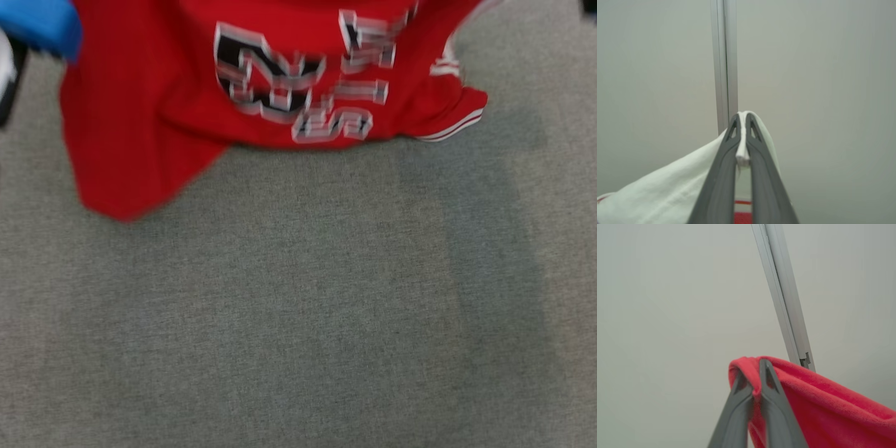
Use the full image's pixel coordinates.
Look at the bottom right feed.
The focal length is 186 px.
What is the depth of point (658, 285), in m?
0.37
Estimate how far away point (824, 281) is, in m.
0.45
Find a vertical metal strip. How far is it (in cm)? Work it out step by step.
Pixel: (784, 305)
Opposite edges: (772, 299), (798, 292)
Size in the image = sqrt((798 - 772)^2 + (299 - 292)^2) = 27 px
Real size ≈ 6.6 cm
Distance = focal length * real size / size in the image = 186 * 6.6 / 27 = 45.5 cm
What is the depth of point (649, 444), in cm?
41.3
